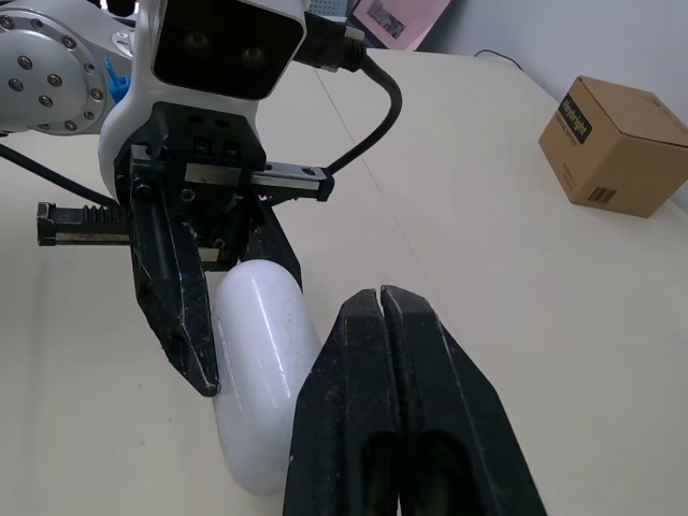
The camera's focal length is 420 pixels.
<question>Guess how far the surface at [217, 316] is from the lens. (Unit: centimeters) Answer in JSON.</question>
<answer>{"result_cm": 10.4}</answer>
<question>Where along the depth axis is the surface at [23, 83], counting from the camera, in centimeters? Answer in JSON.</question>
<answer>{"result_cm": 17.8}</answer>
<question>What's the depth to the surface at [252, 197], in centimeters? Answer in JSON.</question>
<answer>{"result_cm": 16.0}</answer>
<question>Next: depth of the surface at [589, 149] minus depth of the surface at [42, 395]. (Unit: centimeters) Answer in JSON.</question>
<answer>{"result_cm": 23.7}</answer>
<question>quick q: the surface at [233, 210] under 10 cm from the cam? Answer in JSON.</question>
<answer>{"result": false}</answer>
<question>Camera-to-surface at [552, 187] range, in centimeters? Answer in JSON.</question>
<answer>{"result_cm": 50.6}</answer>
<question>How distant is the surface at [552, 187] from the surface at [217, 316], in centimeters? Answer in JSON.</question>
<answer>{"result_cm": 50.1}</answer>
